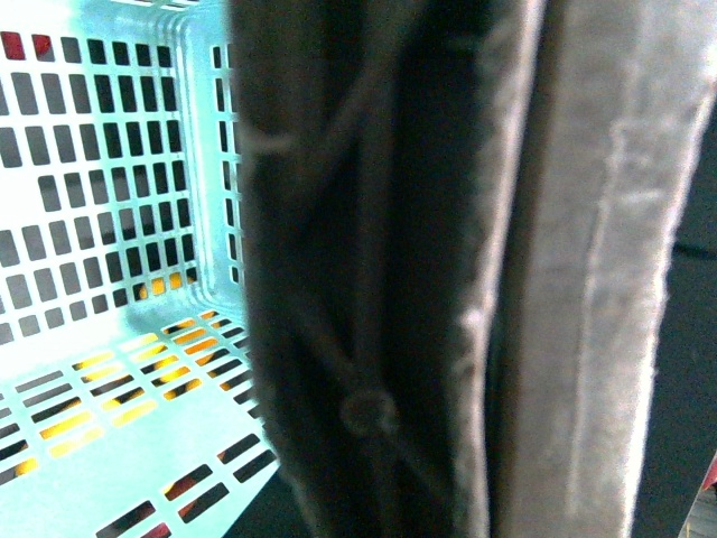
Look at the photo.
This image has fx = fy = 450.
**Question:** Compute the depth of the spot at pixel <129, 305> in camera coordinates.
**Answer:** 31.9 centimetres.

**Question:** Find the distance between the spot at pixel <68, 86> and the camera.
**Answer:** 26.1 centimetres.

**Question:** Estimate the camera's range to the spot at pixel <211, 189>.
**Answer:** 33.1 centimetres.

**Question:** Verify: the spot at pixel <31, 289> has smaller depth from the camera than the spot at pixel <128, 340>. Return a boolean.
**Answer:** True

**Question:** The spot at pixel <189, 390> — depth?
**Answer:** 26.7 centimetres.

